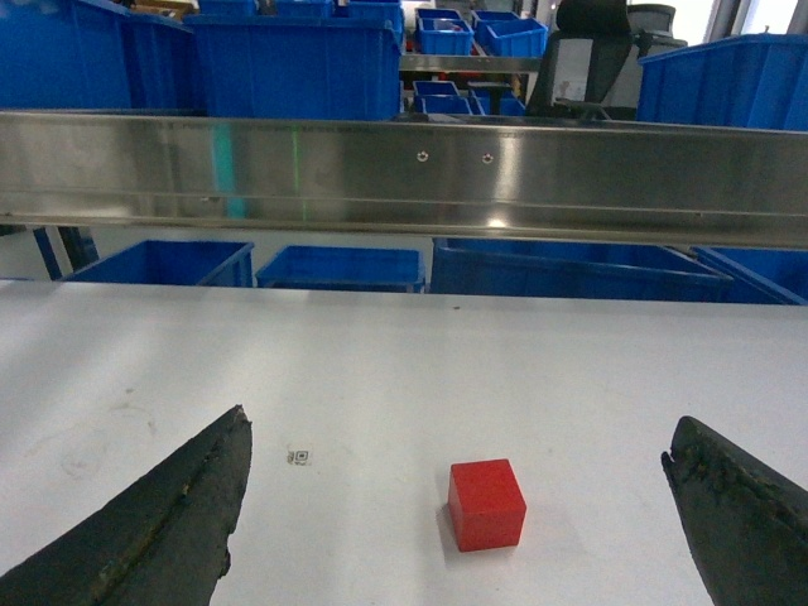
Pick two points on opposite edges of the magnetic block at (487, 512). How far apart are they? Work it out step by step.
Physical size ~ 4.9 cm
Edges: (482, 461), (492, 548)
Size in pixels = sqrt((492 - 482)**2 + (548 - 461)**2) = 88 px
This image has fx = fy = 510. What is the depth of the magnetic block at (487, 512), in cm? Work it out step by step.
Depth = focal length * physical size / size in pixels = 510 * 4.9 / 88 = 28.4 cm
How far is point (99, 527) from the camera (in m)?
0.067
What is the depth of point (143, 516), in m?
0.069
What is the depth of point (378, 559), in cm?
28.5
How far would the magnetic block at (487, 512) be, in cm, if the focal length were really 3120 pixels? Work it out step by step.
Depth = focal length * physical size / size in pixels = 3120 * 4.9 / 88 = 173.7 cm
